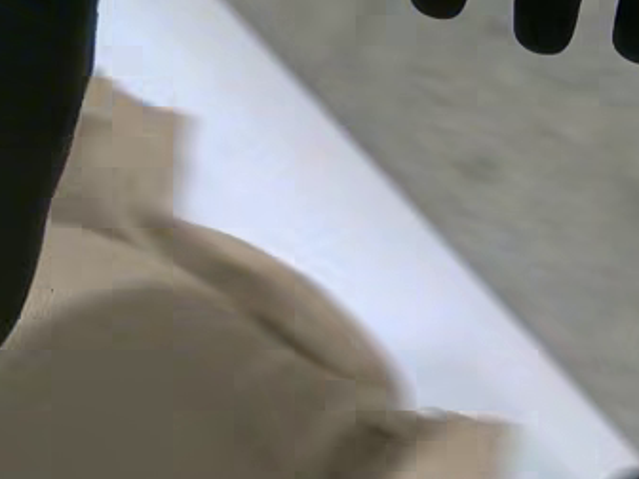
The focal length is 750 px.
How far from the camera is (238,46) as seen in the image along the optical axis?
72.5 centimetres

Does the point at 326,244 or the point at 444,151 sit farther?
the point at 444,151

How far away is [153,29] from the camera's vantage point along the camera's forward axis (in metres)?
0.591

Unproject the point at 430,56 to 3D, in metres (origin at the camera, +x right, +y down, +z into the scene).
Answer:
(0.102, -0.164, 0.686)

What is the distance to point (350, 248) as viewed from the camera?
1.813 ft

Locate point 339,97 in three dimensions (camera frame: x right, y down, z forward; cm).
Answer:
(2.1, -13.2, 72.5)

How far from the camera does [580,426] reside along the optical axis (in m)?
0.631

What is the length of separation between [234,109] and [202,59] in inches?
2.40

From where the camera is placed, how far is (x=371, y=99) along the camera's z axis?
2.339 ft

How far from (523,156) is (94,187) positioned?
411mm

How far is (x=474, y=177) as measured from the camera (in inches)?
26.85

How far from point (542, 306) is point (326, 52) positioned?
0.312m

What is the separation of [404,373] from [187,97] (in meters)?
0.242

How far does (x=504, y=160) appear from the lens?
2.198 ft

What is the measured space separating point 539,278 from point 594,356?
0.288 feet

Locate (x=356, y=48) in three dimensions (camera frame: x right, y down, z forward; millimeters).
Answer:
(36, -175, 713)

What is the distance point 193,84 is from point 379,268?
0.617ft

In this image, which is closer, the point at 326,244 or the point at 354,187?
the point at 326,244

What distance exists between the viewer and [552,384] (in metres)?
0.657

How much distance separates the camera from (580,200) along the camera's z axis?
0.647m
